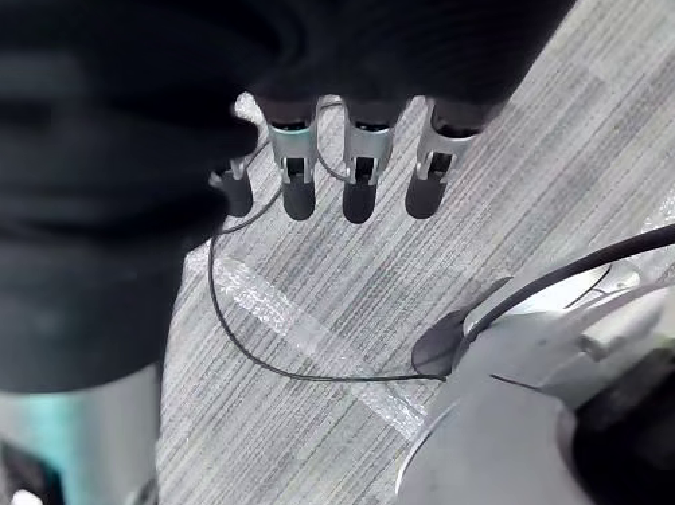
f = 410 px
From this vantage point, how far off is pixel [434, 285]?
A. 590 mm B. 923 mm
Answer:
A
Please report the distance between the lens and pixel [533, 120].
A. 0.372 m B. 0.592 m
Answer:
B
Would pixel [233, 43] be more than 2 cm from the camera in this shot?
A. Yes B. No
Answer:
A
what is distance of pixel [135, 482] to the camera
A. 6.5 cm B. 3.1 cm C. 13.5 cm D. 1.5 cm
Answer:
A
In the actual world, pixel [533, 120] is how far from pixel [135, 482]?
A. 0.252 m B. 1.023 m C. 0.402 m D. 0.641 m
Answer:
D
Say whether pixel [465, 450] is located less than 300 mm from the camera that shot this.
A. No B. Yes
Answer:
B
